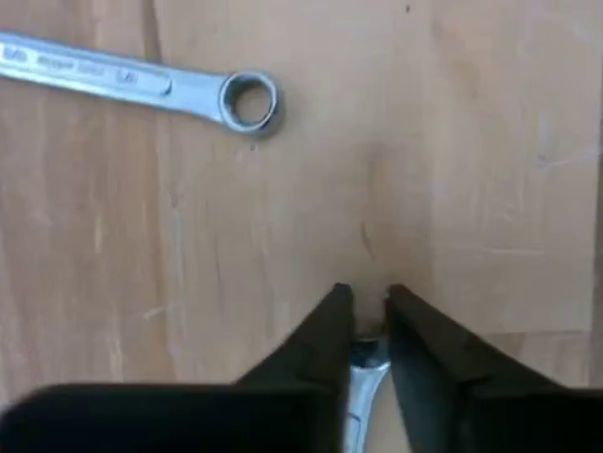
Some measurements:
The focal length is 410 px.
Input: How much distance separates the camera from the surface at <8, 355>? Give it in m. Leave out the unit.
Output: 0.106
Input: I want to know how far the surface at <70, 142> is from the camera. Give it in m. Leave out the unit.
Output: 0.097
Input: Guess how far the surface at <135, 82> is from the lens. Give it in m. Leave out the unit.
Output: 0.093
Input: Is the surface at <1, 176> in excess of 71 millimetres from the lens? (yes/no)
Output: yes
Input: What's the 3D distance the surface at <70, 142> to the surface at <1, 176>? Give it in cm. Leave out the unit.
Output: 1.8
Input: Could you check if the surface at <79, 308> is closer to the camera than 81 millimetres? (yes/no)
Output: no
